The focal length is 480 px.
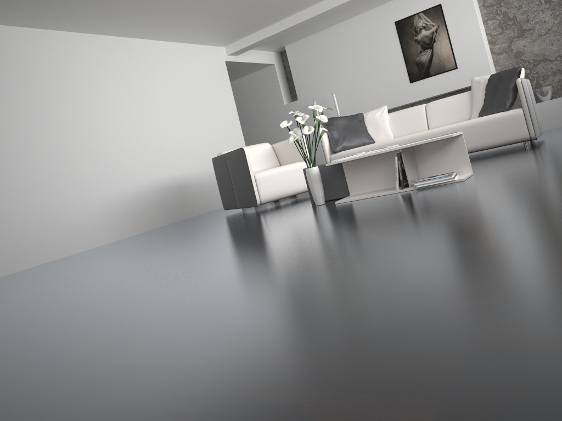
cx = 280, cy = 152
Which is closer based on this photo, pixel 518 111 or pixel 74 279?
pixel 74 279

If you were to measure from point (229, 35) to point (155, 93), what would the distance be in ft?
5.19

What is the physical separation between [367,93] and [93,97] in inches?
170

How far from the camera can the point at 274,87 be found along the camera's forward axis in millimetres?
9050

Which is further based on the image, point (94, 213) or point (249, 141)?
point (249, 141)

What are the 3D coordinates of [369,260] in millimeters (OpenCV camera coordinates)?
(295, 363, 1621)

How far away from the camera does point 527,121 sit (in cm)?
459

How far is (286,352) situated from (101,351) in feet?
2.02

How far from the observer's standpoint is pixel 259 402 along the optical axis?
812 mm

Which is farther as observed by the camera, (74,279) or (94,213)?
(94,213)

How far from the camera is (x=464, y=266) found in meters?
1.30

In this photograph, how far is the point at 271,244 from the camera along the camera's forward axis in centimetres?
249

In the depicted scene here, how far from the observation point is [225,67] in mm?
7805

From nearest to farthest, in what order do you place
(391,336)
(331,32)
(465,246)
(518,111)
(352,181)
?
(391,336) < (465,246) < (352,181) < (518,111) < (331,32)

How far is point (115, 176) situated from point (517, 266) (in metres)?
5.20

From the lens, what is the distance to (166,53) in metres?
6.82

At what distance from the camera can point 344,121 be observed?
5.91m

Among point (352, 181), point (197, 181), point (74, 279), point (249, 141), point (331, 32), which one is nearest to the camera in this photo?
point (74, 279)

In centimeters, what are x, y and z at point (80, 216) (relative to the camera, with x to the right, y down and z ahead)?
(-218, 70, 527)

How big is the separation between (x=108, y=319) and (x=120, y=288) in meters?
0.61

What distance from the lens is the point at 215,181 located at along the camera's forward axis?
7.06m

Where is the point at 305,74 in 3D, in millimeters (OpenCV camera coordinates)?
(446, -1399, 8626)

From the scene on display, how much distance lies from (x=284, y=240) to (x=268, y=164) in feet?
9.97
